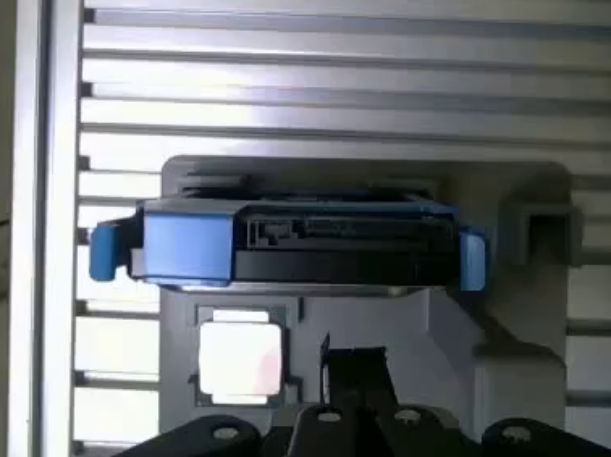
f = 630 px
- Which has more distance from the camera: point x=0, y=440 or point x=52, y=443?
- Point x=0, y=440 is further away.
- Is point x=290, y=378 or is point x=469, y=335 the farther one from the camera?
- Point x=290, y=378, by depth.
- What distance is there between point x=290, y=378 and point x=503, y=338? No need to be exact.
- It's about 0.15 metres.
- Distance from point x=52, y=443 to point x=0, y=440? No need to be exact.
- About 1.01 metres, straight-line.
